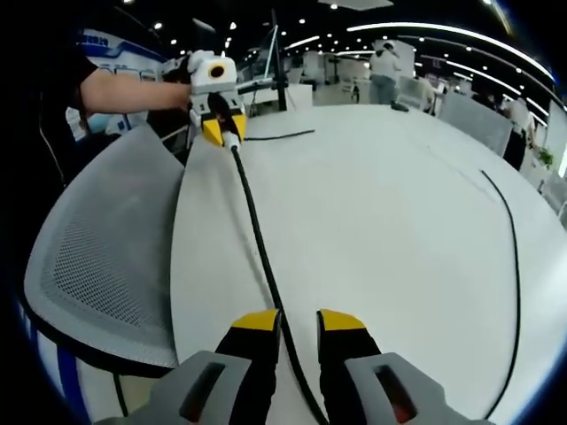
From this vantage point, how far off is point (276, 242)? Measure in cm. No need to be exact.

That's 21 cm.

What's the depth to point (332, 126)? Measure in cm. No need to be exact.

49 cm, roughly.

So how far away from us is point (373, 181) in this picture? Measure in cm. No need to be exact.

The camera is 27 cm from point (373, 181).

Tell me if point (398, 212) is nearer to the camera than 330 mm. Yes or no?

yes

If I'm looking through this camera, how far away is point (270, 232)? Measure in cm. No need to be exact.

22 cm, roughly.

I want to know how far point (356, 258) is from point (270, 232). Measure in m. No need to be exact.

My estimate is 0.10 m.

